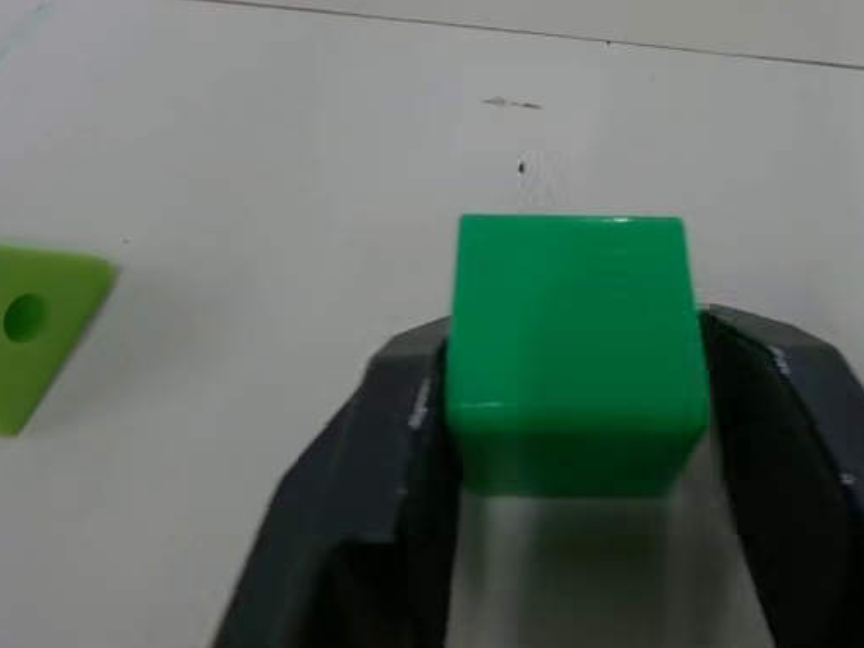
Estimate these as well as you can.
Operator: how wide the block at 576,372 is, in centimetres? Just the number.
Robot: 2.8
Operator: From the camera, how far is the block at 576,372, in centimetres? Just the number.
Robot: 7.3
